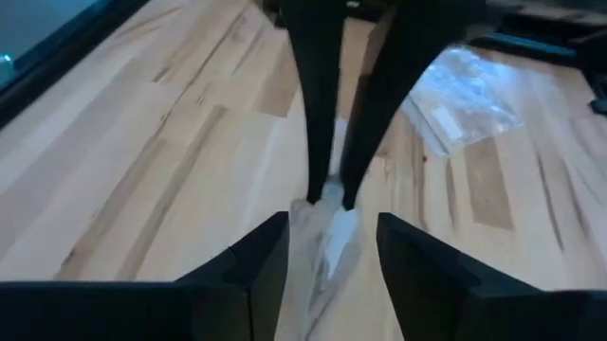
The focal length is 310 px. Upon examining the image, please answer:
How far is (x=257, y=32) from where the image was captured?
472 millimetres

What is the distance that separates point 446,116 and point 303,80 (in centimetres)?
35.6

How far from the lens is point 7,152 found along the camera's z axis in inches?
11.74

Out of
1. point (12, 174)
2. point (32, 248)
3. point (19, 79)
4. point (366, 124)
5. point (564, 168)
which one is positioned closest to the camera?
point (366, 124)

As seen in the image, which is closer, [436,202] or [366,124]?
[366,124]

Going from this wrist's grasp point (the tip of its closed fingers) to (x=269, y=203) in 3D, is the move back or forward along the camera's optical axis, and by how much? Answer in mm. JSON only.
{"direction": "forward", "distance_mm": 189}

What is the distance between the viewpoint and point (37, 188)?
28.0 cm

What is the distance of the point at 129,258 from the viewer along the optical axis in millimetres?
253

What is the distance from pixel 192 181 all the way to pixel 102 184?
0.268 feet

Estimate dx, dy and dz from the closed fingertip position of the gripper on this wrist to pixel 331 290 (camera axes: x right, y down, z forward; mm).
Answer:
(11, 79, 147)

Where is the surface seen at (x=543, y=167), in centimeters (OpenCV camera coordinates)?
(29.2, -0.7, 37.3)

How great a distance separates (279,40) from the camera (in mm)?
467

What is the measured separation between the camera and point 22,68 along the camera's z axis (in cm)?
34.5

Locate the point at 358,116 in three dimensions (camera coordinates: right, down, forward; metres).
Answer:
(0.018, -0.020, 0.110)

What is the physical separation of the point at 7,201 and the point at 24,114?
11.4 centimetres

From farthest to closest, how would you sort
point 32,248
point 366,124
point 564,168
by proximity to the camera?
point 564,168
point 32,248
point 366,124

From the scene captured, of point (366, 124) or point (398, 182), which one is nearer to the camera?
point (366, 124)

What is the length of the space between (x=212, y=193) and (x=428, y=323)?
0.846ft

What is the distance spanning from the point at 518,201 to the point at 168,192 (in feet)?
1.214

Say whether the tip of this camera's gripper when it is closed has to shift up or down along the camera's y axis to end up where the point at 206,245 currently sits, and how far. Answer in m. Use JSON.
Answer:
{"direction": "down", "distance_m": 0.044}

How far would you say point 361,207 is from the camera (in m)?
0.308

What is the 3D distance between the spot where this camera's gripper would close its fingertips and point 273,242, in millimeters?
37

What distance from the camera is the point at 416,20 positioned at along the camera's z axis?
0.293 ft

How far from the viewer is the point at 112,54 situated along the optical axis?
403 mm

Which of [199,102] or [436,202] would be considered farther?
[199,102]

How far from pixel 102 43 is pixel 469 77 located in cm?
53.2

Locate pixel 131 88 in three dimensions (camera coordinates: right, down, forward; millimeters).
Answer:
(-212, -103, 369)
